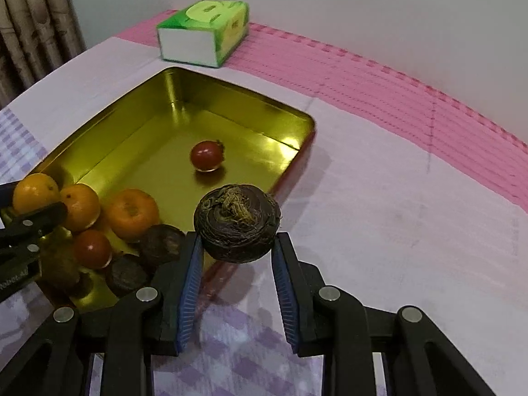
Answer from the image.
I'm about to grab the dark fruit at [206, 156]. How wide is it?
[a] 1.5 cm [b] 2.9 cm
[b]

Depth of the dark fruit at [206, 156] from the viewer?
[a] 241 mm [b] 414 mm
[a]

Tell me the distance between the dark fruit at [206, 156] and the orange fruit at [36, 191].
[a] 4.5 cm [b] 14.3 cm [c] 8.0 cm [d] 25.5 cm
[b]

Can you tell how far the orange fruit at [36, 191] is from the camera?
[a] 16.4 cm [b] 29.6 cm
[a]

